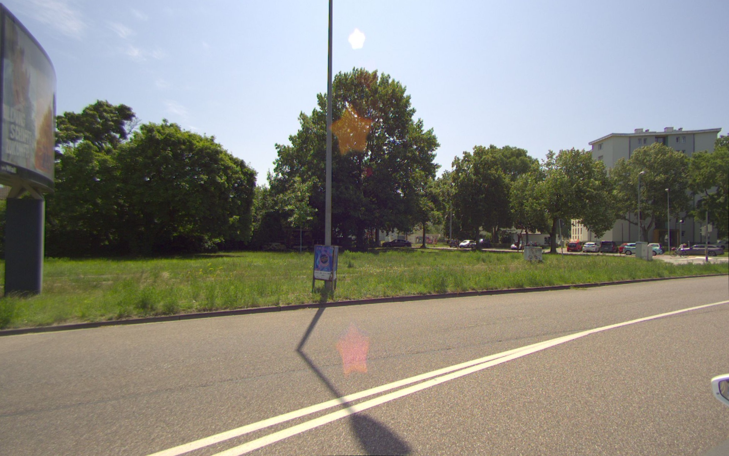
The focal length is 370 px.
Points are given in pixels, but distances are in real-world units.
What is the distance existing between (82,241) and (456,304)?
3548 cm

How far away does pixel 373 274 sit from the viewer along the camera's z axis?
12.4 meters

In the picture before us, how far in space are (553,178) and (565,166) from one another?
329 cm

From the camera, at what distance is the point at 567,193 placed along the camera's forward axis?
1607 inches

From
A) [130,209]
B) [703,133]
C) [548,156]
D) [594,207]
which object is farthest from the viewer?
[703,133]

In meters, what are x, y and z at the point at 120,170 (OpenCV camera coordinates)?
(-16.26, -3.79, 24.59)

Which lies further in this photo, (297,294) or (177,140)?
(177,140)

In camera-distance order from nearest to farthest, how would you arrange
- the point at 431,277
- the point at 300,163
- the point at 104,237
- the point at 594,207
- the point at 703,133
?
the point at 431,277 < the point at 104,237 < the point at 594,207 < the point at 300,163 < the point at 703,133

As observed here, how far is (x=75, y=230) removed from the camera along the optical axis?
32.2 metres

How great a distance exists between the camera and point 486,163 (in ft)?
167

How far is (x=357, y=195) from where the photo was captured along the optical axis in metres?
37.1

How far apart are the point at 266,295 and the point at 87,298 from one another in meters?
3.46

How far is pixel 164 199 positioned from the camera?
29.1m

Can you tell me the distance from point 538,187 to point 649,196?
3909cm

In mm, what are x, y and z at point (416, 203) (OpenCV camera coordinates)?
(6075, -3216, 46264)

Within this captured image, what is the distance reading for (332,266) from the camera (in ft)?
34.0

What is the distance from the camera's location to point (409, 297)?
10002 millimetres

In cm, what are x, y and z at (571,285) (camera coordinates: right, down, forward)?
(721, 186, 1317)

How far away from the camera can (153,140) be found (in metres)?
25.4

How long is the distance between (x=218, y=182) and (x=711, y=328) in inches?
1052

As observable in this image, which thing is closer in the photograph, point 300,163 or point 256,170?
point 256,170

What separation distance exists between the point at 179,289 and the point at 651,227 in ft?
301

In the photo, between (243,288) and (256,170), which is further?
(256,170)
